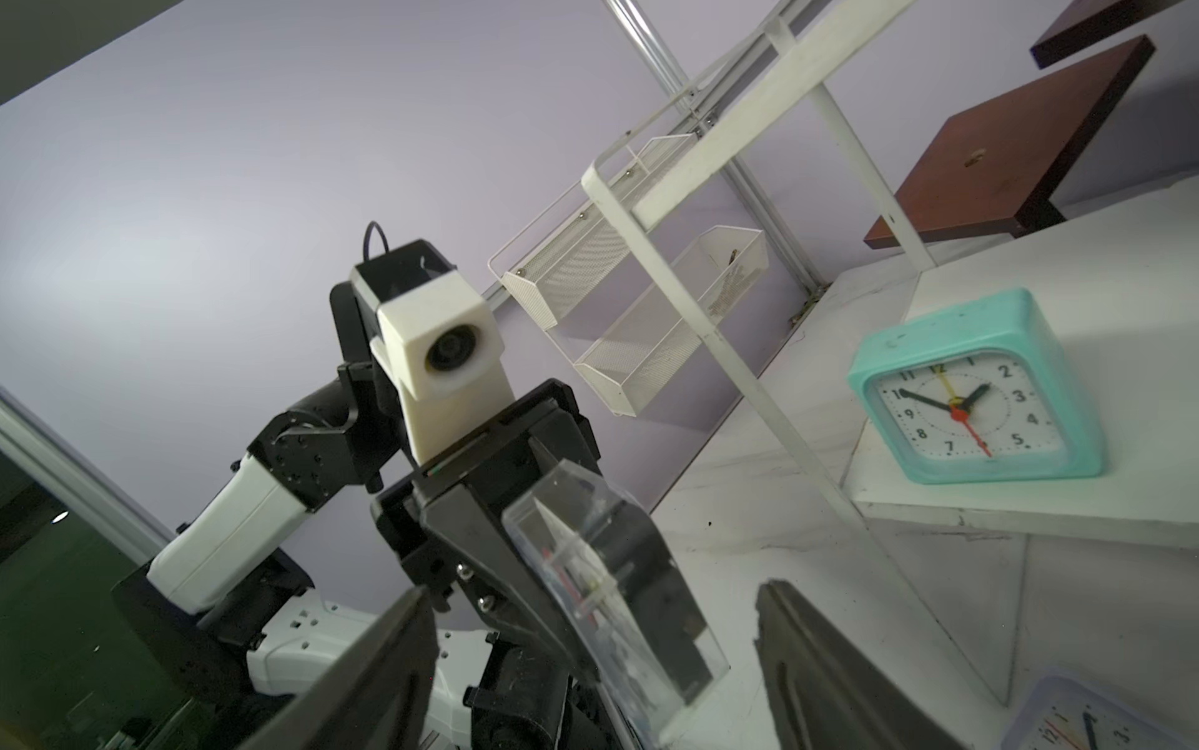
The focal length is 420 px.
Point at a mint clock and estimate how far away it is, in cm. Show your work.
Location: (968, 389)
Endpoints: (942, 310), (1001, 480)
Apparent span = √((1001 − 942)² + (480 − 310)²) = 180 px
Actual span ≈ 6.7 cm
Distance from the camera = focal length × actual span ÷ apparent span = 420 × 6.7 ÷ 180 = 15.6 cm
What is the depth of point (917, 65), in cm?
51.3
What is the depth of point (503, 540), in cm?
15.3
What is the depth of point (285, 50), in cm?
58.1
